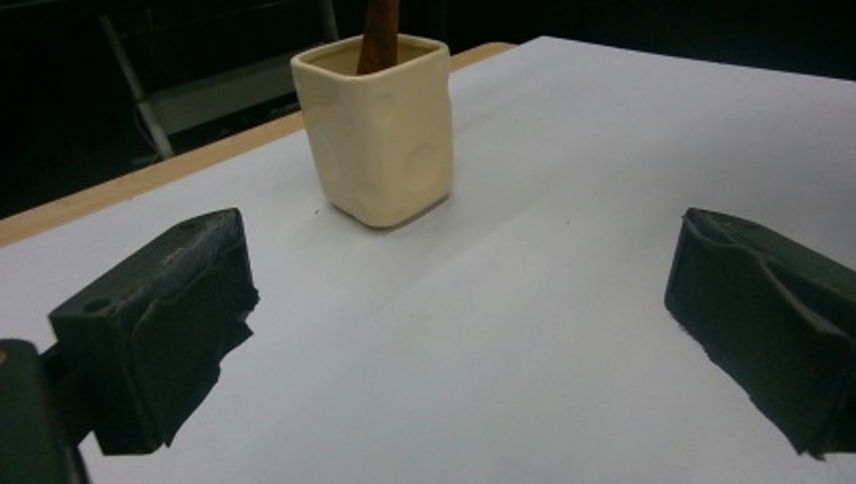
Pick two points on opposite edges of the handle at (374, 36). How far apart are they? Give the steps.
Real size ≈ 2.1 cm
Opposite edges: (363, 36), (396, 38)
Size in the image = √((396 − 363)² + (38 − 36)²) = 33 px
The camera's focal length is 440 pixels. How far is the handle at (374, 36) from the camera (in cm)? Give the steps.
Depth = focal length × real size ÷ size in the image = 440 × 2.1 ÷ 33 = 28.0 cm
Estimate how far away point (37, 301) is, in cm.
27.7
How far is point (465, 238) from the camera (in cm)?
30.0
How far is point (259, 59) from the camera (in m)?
1.82
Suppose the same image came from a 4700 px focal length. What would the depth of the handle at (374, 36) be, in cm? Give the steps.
Depth = focal length × real size ÷ size in the image = 4700 × 2.1 ÷ 33 = 299.1 cm
